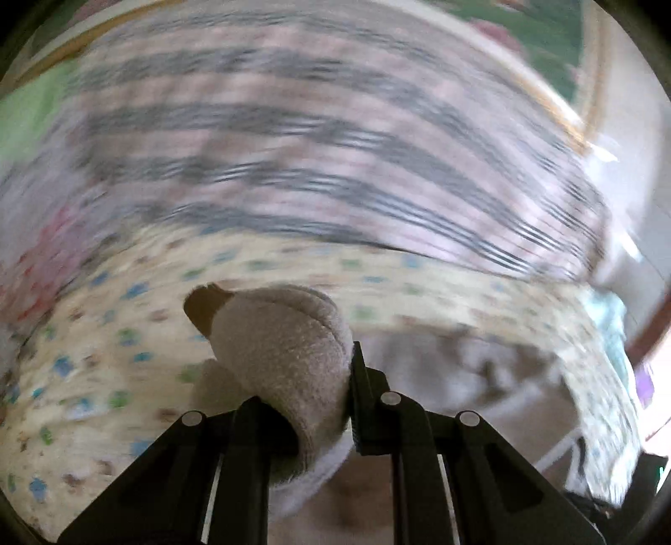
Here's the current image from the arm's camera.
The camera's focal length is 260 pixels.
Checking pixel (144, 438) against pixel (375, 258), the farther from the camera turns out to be pixel (375, 258).
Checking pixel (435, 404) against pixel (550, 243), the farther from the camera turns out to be pixel (550, 243).
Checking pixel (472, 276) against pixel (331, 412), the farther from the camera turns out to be pixel (472, 276).
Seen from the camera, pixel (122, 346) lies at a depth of 0.211m.
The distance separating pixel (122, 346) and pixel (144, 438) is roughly 0.106m.
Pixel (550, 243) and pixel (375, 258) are 0.459m apart.
